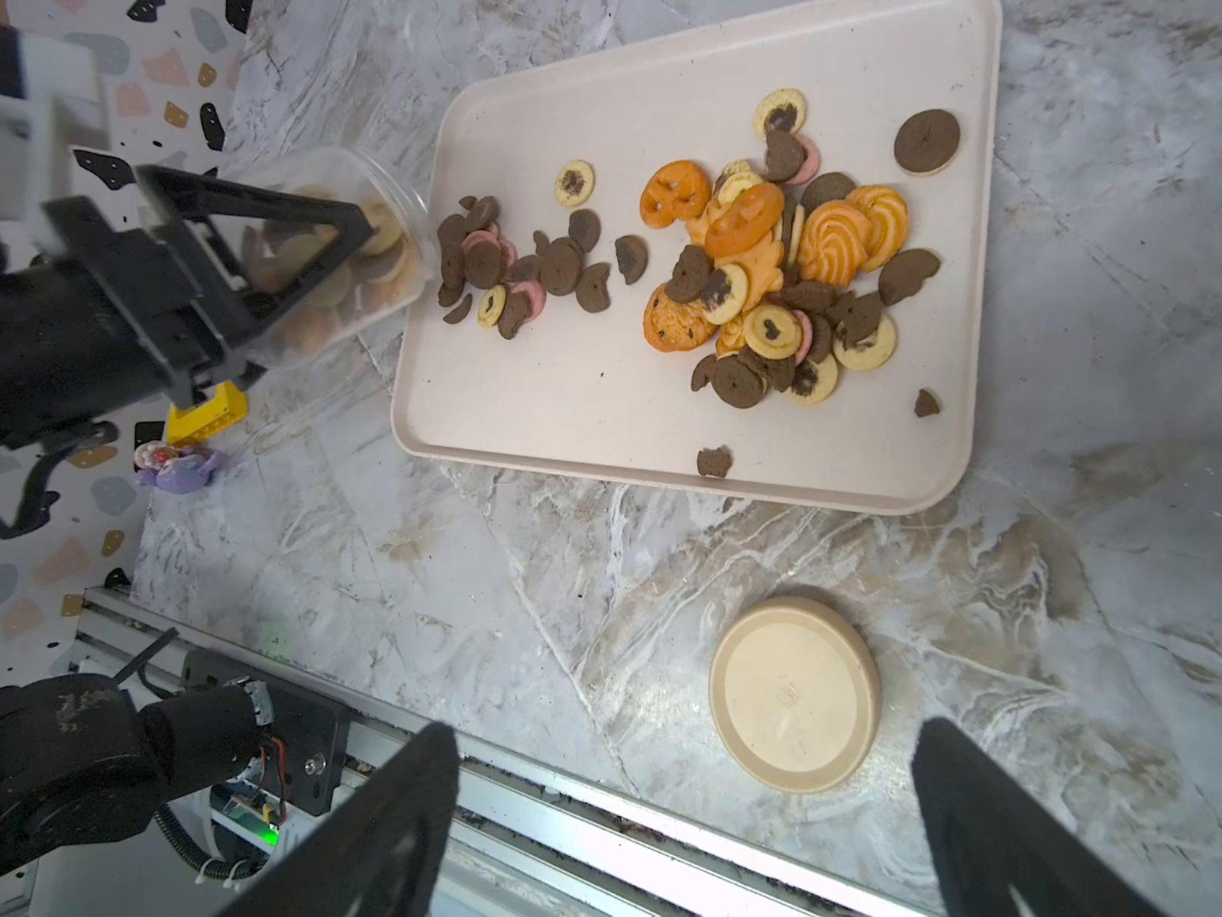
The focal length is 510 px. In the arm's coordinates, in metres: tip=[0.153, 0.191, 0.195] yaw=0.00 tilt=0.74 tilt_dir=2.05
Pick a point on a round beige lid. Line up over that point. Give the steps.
Round beige lid: at (795, 694)
Where the gripper would land: (826, 630)
Error right in the picture ≈ -0.016 m
Error up in the picture ≈ -0.029 m
Picture right, in the arm's axes = (cos(yaw), sin(yaw)) = (cos(0.00), sin(0.00)) = (1.000, 0.000)
Picture up, in the arm's axes = (-sin(yaw), cos(yaw)) = (0.000, 1.000)
Move = error right × picture right + error up × picture up = -0.016 × (1.000, 0.000) + (-0.029) × (0.000, 1.000) = (-0.016, -0.029) m
Target = tip + move = (0.153, 0.191) + (-0.016, -0.029) = (0.137, 0.162) m
Distance to move = √((-0.016)² + (-0.029)²) = 0.033 m
Lined up to begin with (within 0.02 m)? 0.033 ≥ 0.02, so no
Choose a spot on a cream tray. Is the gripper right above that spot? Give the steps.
Cream tray: at (600, 398)
Where the gripper would land: (826, 630)
Error right in the picture ≈ -0.137 m
Error up in the picture ≈ 0.123 m
Picture right, in the arm's axes = (cos(yaw), sin(yaw)) = (cos(0.00), sin(0.00)) = (1.000, 0.000)
Picture up, in the arm's axes = (-sin(yaw), cos(yaw)) = (0.000, 1.000)
Move = error right × picture right + error up × picture up = -0.137 × (1.000, 0.000) + 0.123 × (0.000, 1.000) = (-0.137, 0.123) m
Target = tip + move = (0.153, 0.191) + (-0.137, 0.123) = (0.016, 0.314) m
Distance to move = √((-0.137)² + 0.123²) = 0.184 m
Lined up (within 0.02 m)? 0.184 ≥ 0.02, so no
